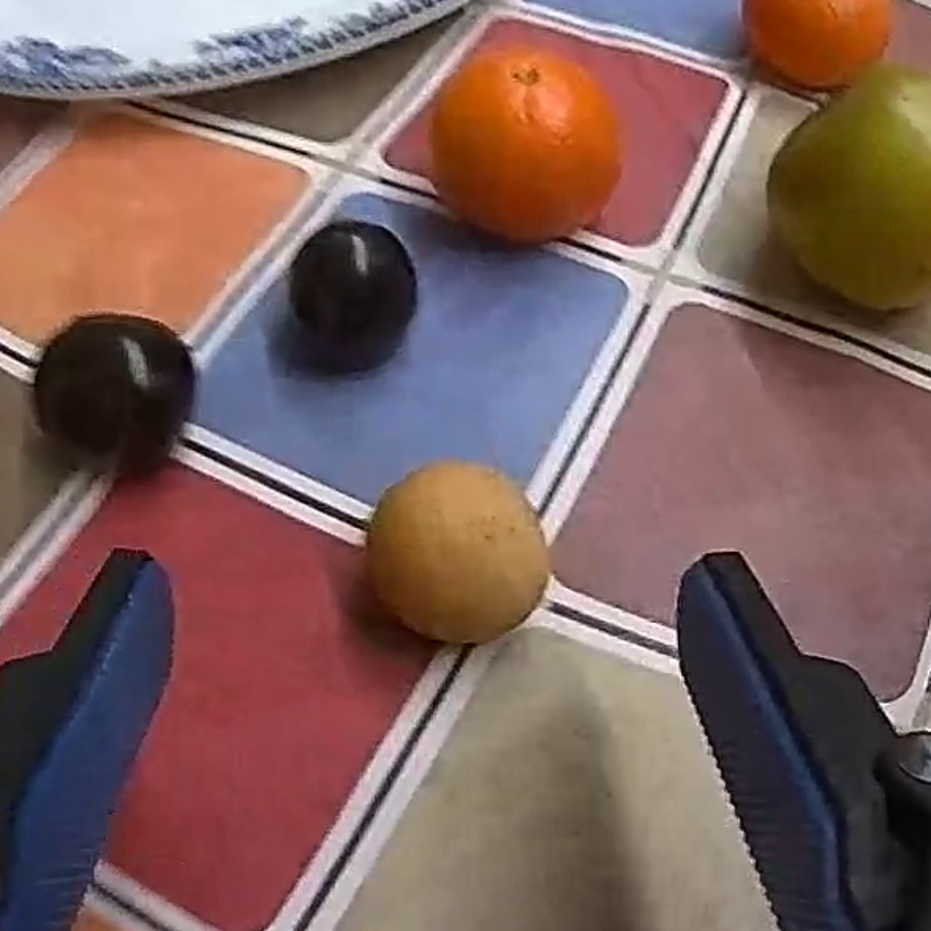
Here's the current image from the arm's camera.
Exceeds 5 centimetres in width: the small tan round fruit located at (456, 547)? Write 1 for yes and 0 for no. 0
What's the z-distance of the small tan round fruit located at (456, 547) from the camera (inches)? 5.5 inches.
